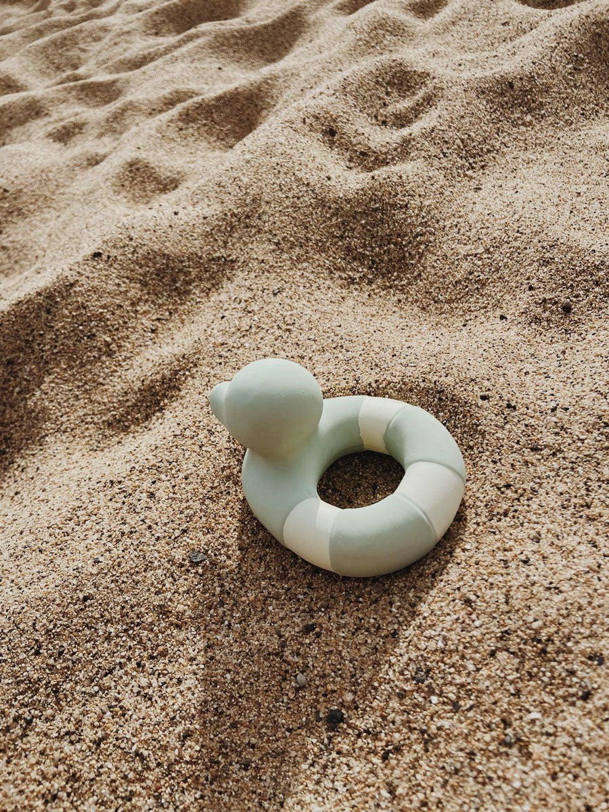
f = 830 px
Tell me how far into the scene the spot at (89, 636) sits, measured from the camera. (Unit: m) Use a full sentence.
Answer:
Looking through the camera, the spot at (89, 636) is about 0.289 metres away.
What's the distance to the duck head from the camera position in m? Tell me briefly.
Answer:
The duck head sits 0.277 metres from the camera.
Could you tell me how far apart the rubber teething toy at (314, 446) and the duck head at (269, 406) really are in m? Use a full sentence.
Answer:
The 3D distance between the rubber teething toy at (314, 446) and the duck head at (269, 406) comes to 0.029 metres.
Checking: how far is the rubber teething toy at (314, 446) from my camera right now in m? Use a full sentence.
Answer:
By my estimate, the rubber teething toy at (314, 446) is 0.298 metres from the camera.
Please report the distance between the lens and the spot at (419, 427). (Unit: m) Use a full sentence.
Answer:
In camera coordinates, the spot at (419, 427) has a depth of 0.294 metres.
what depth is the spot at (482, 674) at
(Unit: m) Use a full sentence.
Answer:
The spot at (482, 674) lies at roughly 0.254 metres from the camera.
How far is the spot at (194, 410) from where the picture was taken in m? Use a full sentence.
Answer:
The z-distance from the camera to the spot at (194, 410) is 0.352 metres.
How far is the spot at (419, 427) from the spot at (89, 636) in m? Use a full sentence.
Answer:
The estimated distance from the spot at (89, 636) to the spot at (419, 427) is 0.136 metres.
